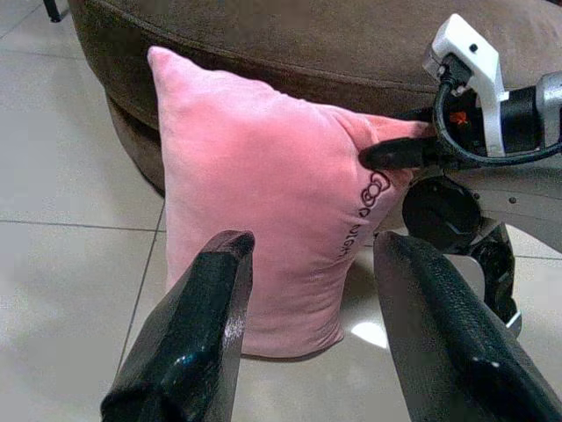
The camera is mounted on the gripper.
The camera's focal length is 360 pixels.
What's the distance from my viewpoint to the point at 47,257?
57.3 cm.

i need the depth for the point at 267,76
37.9 cm.

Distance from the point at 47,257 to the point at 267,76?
46.5 cm.

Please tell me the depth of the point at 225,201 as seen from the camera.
34.7 cm.

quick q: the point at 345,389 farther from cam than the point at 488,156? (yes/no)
Yes.

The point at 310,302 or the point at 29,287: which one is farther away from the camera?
The point at 29,287.

